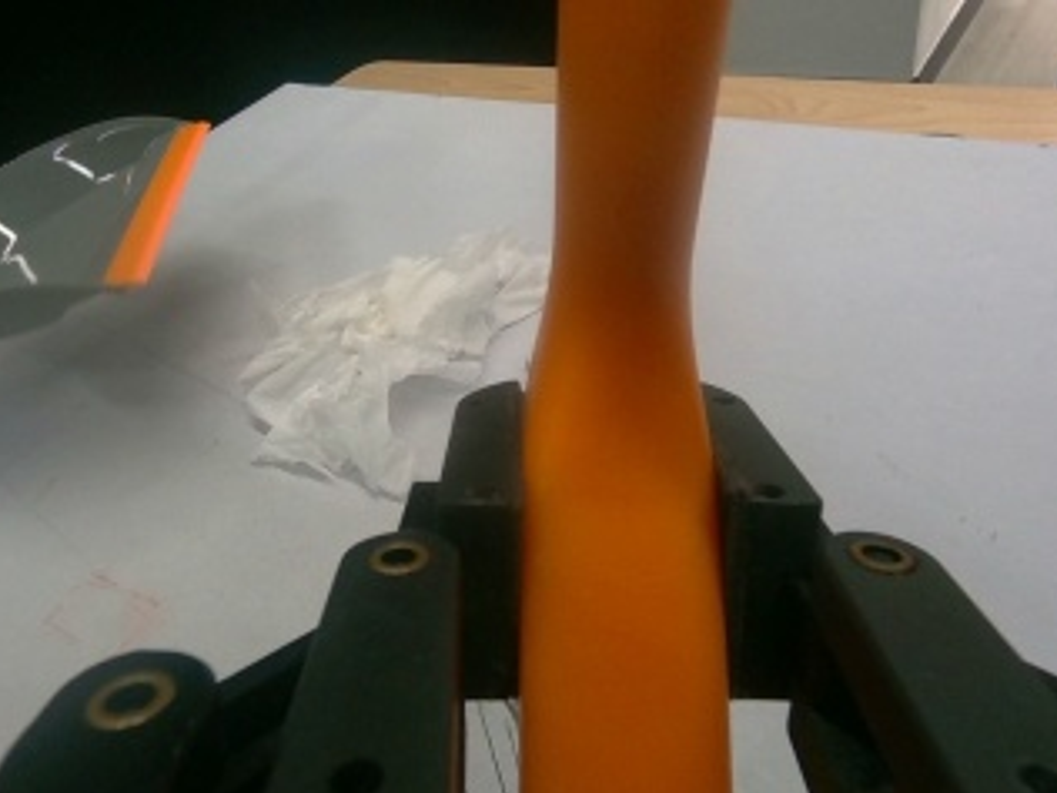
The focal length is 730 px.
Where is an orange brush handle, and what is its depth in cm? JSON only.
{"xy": [623, 593], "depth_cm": 7.3}
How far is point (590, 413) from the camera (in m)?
0.088
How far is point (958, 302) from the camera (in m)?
0.282
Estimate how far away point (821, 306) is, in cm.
29.9
